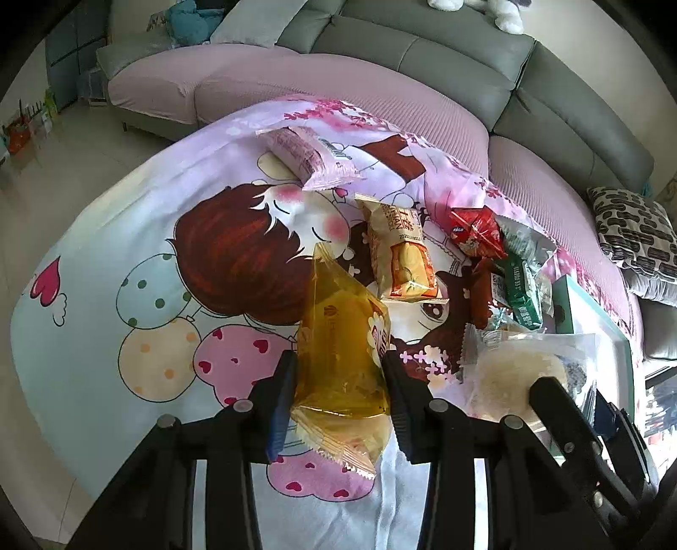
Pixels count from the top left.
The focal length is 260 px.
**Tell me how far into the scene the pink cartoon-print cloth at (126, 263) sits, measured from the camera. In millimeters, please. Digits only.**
152

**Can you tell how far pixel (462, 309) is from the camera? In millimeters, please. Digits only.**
215

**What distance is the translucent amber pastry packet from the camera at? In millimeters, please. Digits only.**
106

